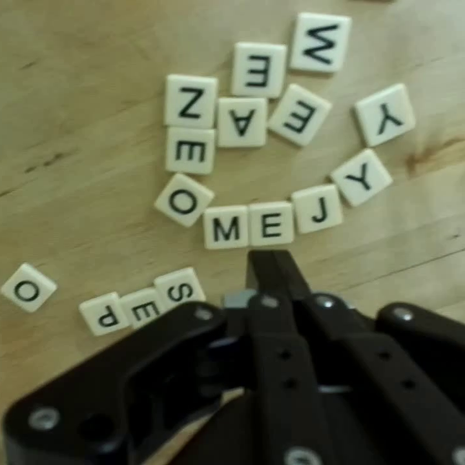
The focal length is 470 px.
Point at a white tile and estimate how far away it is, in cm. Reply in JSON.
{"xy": [302, 110], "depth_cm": 18.0}
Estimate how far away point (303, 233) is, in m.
0.20
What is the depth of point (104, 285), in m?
0.22
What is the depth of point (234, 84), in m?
0.18
